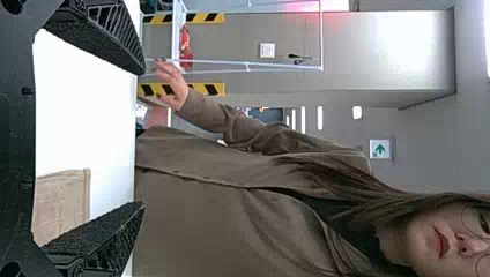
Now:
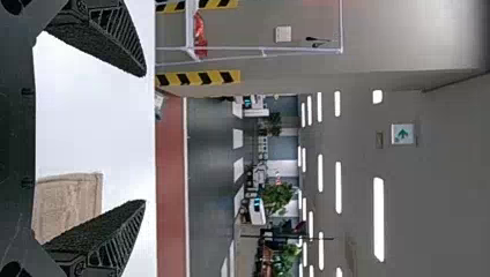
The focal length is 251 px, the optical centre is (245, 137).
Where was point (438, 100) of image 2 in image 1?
[412, 118]
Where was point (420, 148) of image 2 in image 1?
[395, 162]
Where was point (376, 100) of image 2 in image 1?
[356, 116]
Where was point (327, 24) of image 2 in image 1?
[309, 43]
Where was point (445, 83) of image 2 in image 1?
[418, 102]
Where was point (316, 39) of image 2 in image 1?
[298, 57]
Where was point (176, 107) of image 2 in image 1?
[160, 117]
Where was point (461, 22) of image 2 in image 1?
[430, 47]
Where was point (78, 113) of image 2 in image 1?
[58, 128]
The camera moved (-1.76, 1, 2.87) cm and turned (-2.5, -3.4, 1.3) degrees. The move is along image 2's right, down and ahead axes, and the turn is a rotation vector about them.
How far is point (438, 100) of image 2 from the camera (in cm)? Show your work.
Same point in image 1: (412, 118)
Lens distortion: small
Without the rotation = (412, 118) rotated by (2.5, 3.4, -1.3) degrees = (435, 102)
Parallax in x = 435 - 438 = -3 px, too small to triangulate
Depth by eye ≈ 244.5 cm
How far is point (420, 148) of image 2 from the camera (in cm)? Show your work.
Same point in image 1: (395, 162)
Lens distortion: small
Without the rotation = (395, 162) rotated by (2.5, 3.4, -1.3) degrees = (416, 148)
Parallax in x = 416 - 420 = -4 px, too small to triangulate
Depth by eye ≈ 276.6 cm
